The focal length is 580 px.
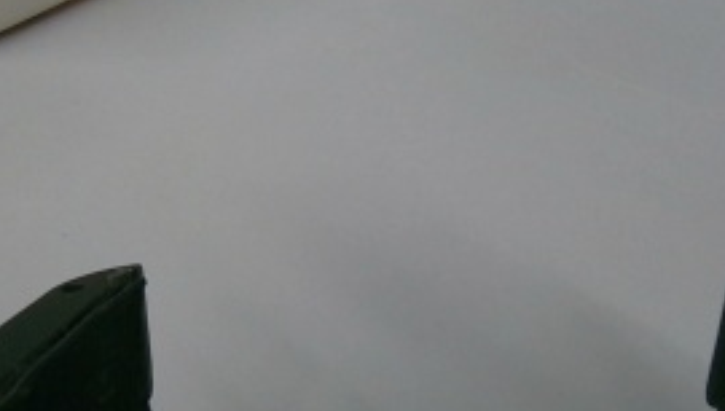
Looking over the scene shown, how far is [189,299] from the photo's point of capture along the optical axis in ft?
0.54

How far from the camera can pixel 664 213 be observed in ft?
0.55

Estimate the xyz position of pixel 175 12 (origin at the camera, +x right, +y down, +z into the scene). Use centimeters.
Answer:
(-8.7, -9.0, 27.8)

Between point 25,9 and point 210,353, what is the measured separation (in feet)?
0.69

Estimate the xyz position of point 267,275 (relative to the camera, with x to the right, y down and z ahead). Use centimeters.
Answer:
(-2.7, 2.0, 16.8)

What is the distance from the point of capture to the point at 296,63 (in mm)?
239

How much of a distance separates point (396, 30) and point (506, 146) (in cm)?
8.2

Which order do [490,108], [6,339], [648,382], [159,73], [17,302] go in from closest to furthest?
[6,339]
[648,382]
[17,302]
[490,108]
[159,73]

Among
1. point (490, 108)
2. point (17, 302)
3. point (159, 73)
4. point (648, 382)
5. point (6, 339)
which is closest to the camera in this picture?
point (6, 339)

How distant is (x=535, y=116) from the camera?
0.664ft

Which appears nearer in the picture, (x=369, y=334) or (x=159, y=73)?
(x=369, y=334)

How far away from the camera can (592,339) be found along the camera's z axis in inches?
5.66

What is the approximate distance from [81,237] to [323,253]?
7.9 cm

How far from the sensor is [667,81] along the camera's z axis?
8.21 inches

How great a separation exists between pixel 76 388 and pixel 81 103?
0.19 metres

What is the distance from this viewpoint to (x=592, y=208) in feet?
0.57

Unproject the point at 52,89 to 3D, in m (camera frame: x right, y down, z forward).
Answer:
(-0.128, -0.047, 0.244)

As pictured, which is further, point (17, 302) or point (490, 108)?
point (490, 108)

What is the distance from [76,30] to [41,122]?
0.219ft

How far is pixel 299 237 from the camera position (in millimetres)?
176

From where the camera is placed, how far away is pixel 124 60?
0.831 feet

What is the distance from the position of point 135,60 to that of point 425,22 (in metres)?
0.12
